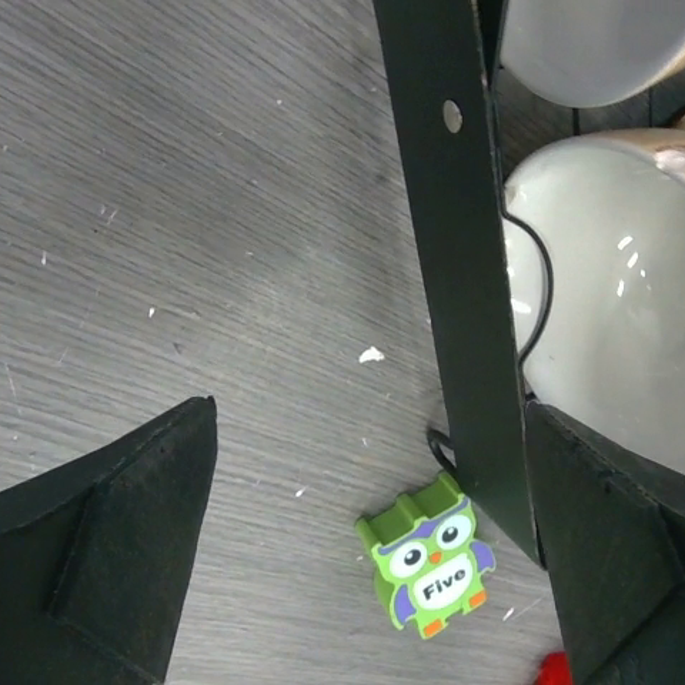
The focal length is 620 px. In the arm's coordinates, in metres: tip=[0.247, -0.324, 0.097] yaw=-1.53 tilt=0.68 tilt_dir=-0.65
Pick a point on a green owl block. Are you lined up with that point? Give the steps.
Green owl block: at (430, 557)
Spot straight below the gripper: (264, 324)
Error right in the image ≈ 0.061 m
Error up in the image ≈ -0.111 m
Image right, in the arm's axes = (cos(yaw), sin(yaw)) = (cos(-1.53), sin(-1.53)) = (0.041, -0.999)
Image up, in the arm's axes = (-sin(yaw), cos(yaw)) = (0.999, 0.041)
Move = error right × image right + error up × image up = 0.061 × (0.041, -0.999) + (-0.111) × (0.999, 0.041) = (-0.108, -0.065) m
Target = tip + move = (0.247, -0.324) + (-0.108, -0.065) = (0.139, -0.389) m
Distance to move = √((-0.108)² + (-0.065)²) = 0.126 m
Lined up (within 0.02 m)? 0.126 ≥ 0.02, so no
